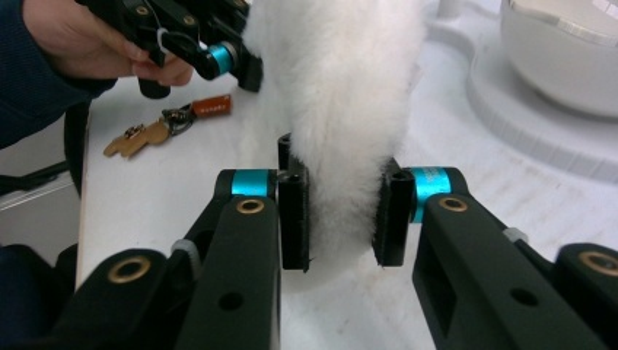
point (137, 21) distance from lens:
16.7cm
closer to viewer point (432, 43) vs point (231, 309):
point (231, 309)
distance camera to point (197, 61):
17.3cm
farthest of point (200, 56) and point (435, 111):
point (435, 111)
